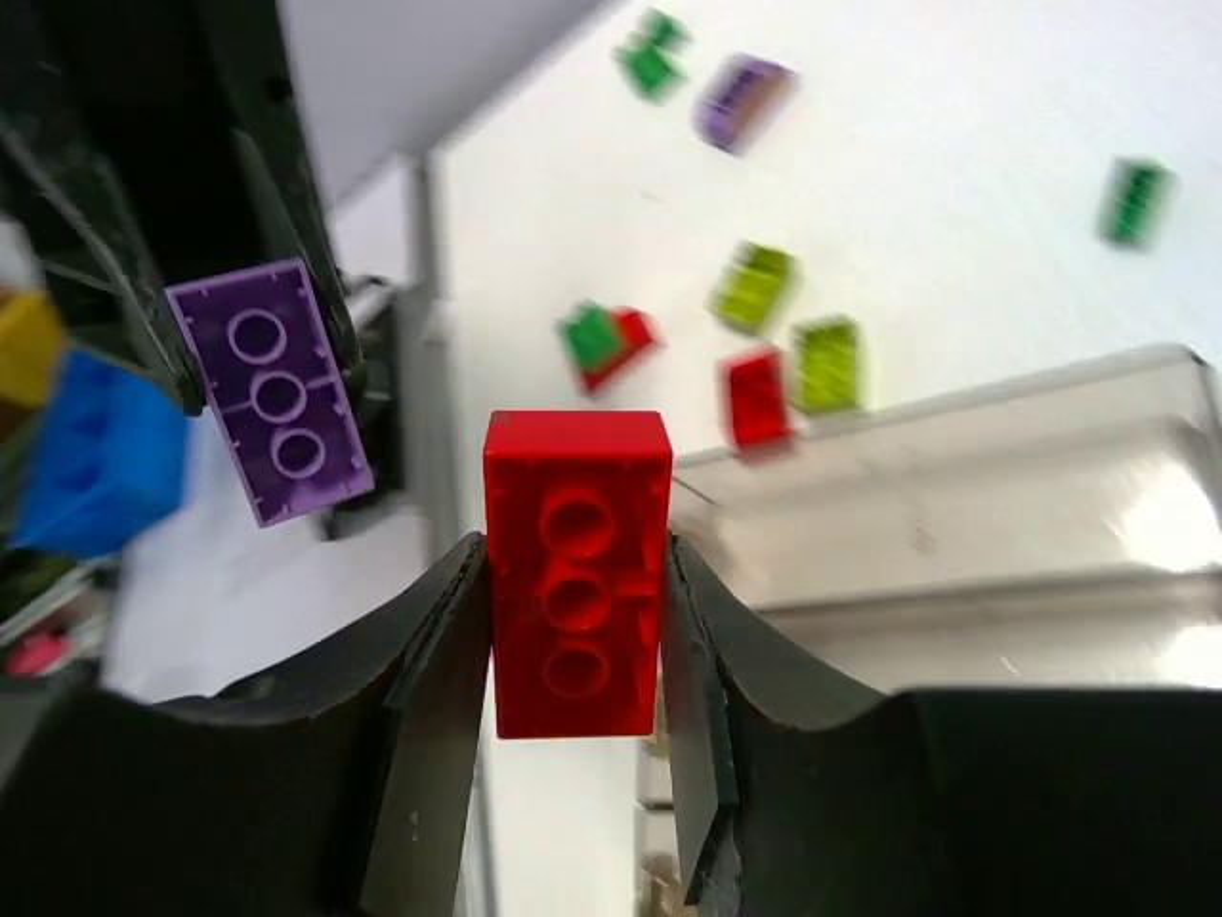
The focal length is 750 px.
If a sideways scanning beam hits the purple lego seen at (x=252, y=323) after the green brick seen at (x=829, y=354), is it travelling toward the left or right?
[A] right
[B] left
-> B
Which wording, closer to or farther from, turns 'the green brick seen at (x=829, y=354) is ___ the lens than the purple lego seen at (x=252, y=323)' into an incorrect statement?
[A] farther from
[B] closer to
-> B
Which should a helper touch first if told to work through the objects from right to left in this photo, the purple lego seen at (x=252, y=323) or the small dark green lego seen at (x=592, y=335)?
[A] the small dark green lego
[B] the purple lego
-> A
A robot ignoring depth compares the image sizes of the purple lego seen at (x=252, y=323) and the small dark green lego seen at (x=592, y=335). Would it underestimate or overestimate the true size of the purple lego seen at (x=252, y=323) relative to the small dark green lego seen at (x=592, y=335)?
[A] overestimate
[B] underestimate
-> A
